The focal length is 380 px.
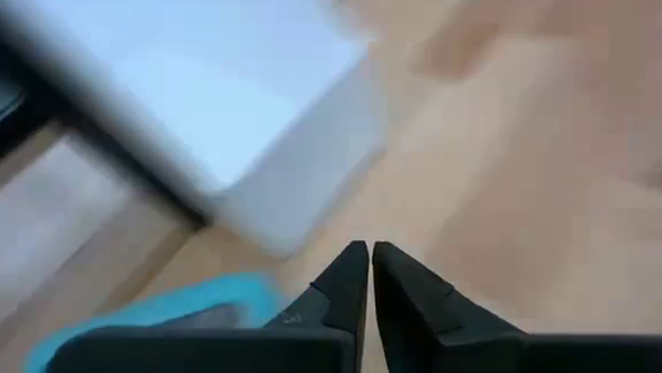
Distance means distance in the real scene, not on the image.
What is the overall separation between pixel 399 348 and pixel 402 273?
16mm

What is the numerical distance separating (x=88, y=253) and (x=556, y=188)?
0.28 m

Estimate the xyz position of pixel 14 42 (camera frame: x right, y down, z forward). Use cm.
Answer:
(-10.9, -5.0, 13.0)

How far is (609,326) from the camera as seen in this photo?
0.14 meters

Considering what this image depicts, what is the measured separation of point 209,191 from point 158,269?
0.09 meters

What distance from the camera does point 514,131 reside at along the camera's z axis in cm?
21.0

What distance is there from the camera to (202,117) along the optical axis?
5.95 inches

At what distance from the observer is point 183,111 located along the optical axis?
0.15m

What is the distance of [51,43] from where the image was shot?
0.13 metres

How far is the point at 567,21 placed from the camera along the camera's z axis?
249mm

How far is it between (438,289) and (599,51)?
0.23 meters

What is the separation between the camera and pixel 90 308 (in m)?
0.21

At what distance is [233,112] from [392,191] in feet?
0.31

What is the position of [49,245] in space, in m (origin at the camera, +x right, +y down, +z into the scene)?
(-0.193, 0.040, 0.254)

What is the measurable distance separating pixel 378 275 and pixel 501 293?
3.85 inches

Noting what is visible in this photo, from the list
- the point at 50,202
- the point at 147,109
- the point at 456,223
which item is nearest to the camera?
the point at 147,109

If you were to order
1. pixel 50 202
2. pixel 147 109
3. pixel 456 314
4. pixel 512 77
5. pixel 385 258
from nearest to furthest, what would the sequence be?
pixel 456 314, pixel 385 258, pixel 147 109, pixel 512 77, pixel 50 202

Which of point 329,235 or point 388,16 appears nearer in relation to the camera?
point 329,235

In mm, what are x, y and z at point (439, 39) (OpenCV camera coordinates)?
(79, -106, 273)

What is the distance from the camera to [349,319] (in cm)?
6.3

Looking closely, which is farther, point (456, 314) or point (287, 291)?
point (287, 291)

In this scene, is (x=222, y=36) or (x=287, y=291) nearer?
(x=222, y=36)

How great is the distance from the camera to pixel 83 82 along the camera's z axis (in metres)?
0.14
